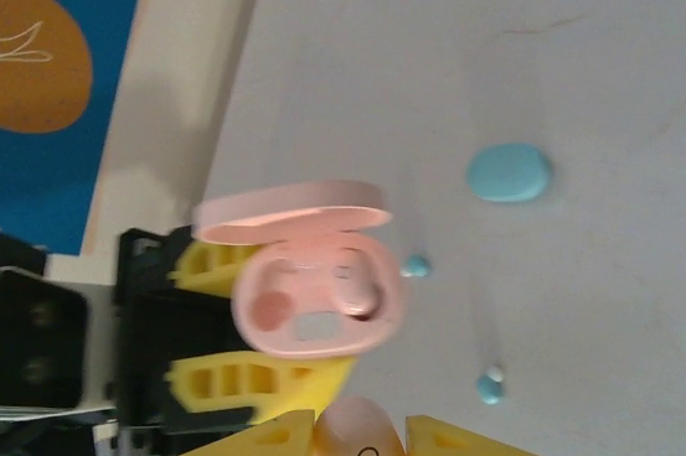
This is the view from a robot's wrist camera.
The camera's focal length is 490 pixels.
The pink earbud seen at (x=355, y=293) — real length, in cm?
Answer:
around 2.1 cm
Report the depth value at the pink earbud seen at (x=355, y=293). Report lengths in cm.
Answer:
Depth: 15.0 cm.
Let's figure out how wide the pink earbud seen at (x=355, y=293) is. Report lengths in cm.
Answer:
Best guess: 1.3 cm.
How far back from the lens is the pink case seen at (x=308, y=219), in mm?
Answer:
142 mm or so.
